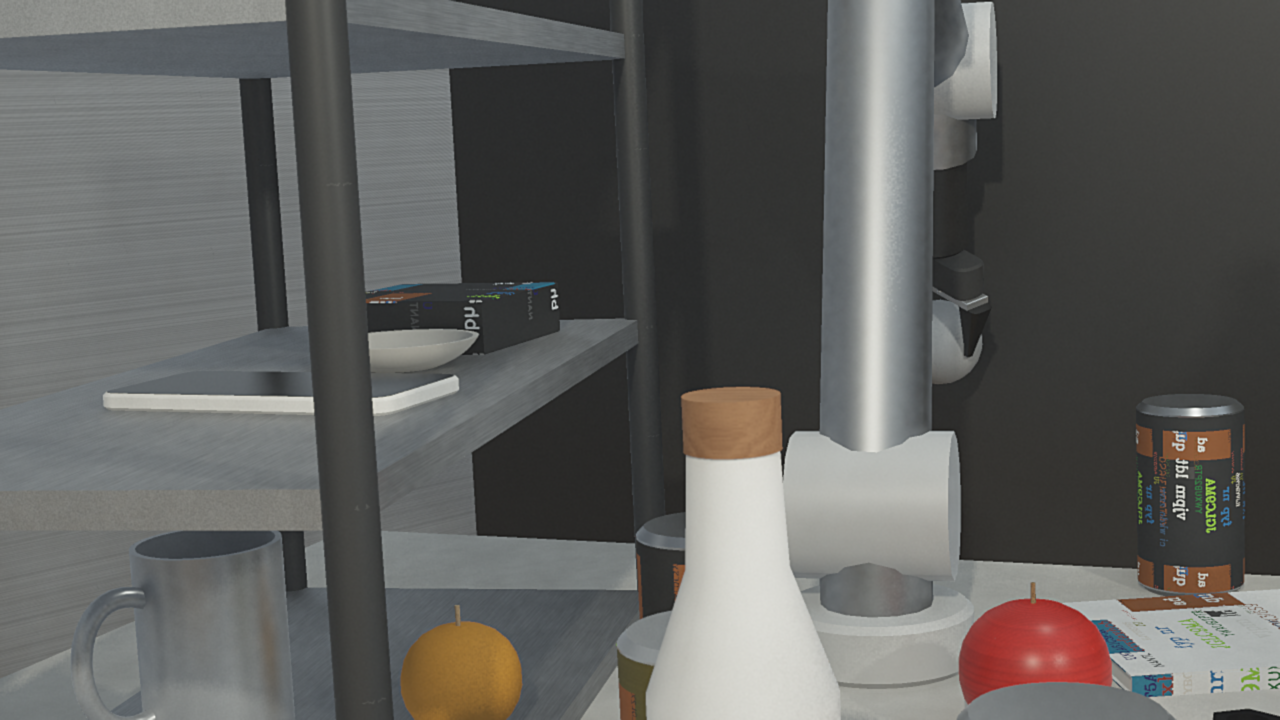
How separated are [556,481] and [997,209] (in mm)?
473

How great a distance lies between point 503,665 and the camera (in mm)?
872

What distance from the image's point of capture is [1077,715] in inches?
23.56

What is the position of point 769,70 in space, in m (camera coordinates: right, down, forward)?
(0.109, -0.244, 1.501)

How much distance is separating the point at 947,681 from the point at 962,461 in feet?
1.697

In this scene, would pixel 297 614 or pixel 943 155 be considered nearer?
pixel 297 614

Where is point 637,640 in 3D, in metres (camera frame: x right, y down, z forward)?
(-0.001, 0.112, 0.709)

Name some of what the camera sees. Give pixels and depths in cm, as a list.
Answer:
- can [1190,494]: 111.3 cm
- mug [199,628]: 83.9 cm

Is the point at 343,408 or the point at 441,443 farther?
the point at 441,443

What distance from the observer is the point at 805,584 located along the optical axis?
3.951ft

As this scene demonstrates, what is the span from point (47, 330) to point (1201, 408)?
2316 mm

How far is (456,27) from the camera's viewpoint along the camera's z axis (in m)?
0.757

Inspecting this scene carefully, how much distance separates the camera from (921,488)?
0.970 m

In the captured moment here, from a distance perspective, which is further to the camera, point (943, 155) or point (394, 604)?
point (943, 155)

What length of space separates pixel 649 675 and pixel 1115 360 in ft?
2.734

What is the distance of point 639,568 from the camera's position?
2.785 feet

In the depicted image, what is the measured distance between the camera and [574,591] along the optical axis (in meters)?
1.157

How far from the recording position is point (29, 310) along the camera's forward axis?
296.8cm
